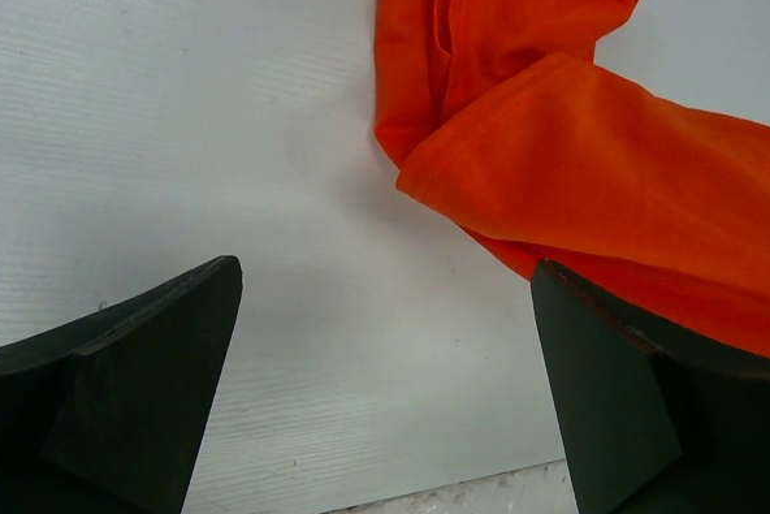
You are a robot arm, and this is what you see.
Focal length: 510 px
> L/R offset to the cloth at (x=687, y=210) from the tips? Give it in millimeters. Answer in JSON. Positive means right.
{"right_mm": 115}
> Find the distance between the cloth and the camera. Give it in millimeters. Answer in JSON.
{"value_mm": 195}
